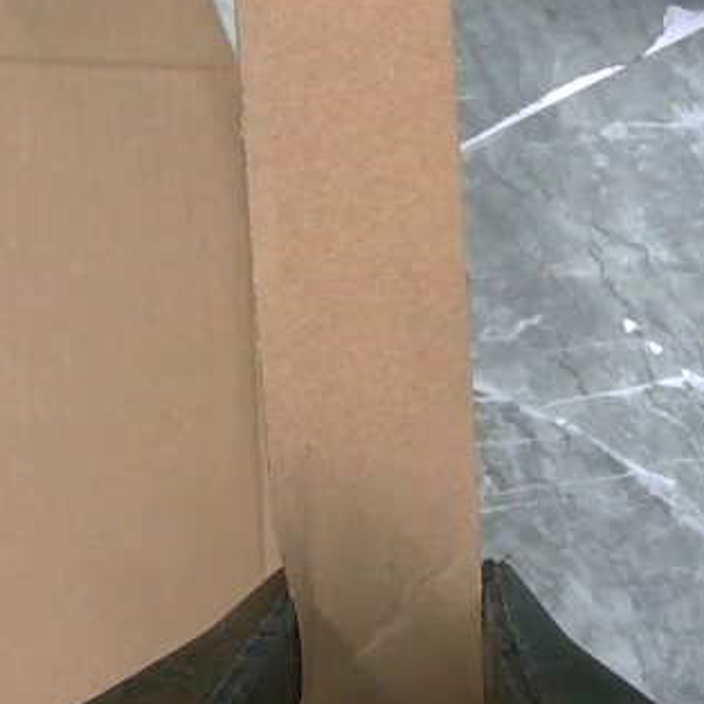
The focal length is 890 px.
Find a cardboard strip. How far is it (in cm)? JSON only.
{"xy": [345, 21], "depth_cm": 11.4}
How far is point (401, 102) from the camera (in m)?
0.117
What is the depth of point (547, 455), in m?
0.266
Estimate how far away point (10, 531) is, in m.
0.237
